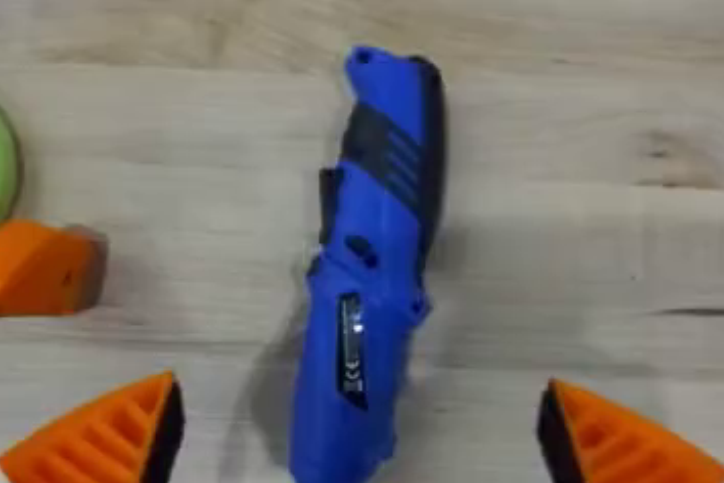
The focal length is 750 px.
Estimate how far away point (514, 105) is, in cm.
35.6
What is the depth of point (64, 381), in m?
0.370
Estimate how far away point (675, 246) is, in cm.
35.8
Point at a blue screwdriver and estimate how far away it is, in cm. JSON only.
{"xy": [383, 185], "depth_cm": 32.3}
